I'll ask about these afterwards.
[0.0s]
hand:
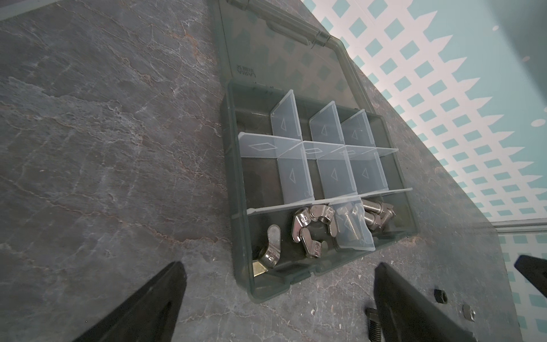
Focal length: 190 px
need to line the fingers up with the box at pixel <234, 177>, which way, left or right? left
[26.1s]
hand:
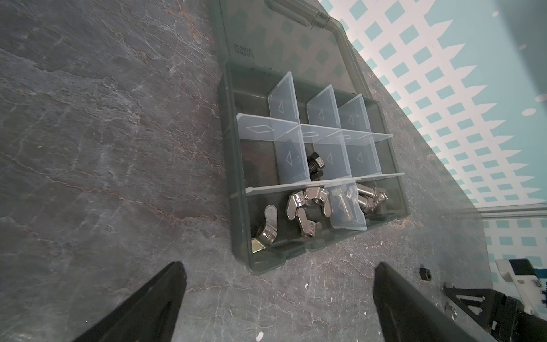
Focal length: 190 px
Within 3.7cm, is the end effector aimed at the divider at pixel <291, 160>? yep
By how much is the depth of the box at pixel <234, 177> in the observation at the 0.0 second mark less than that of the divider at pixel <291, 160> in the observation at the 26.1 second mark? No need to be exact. 5cm
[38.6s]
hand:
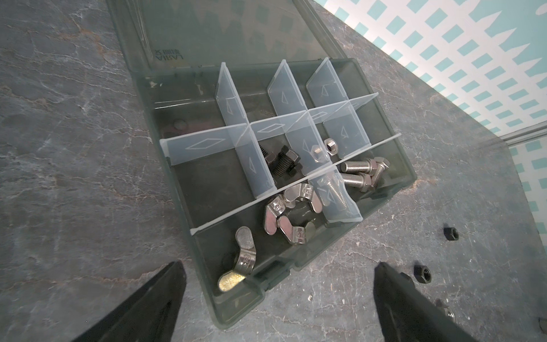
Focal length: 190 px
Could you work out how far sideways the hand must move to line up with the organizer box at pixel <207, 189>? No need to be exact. left by 7cm
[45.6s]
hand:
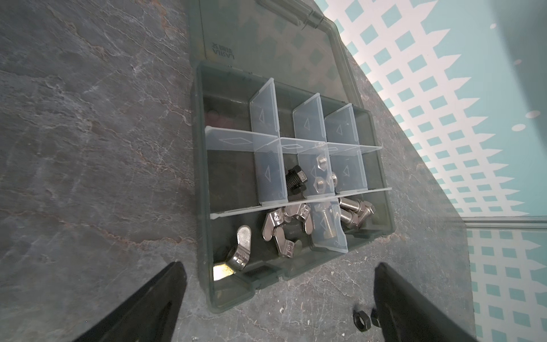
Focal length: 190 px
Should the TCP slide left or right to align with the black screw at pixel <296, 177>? right
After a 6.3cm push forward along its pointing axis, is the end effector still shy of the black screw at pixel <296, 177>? yep
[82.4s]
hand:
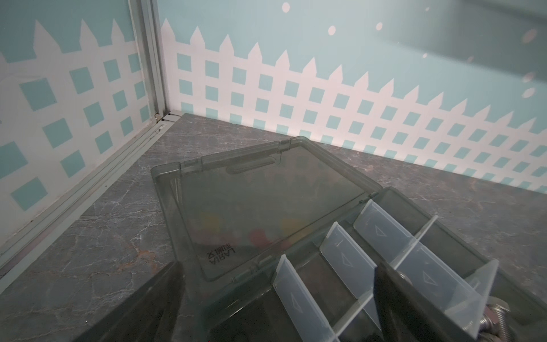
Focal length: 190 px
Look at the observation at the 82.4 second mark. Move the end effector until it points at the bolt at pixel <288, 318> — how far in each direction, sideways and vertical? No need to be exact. right by 1cm, down by 12cm
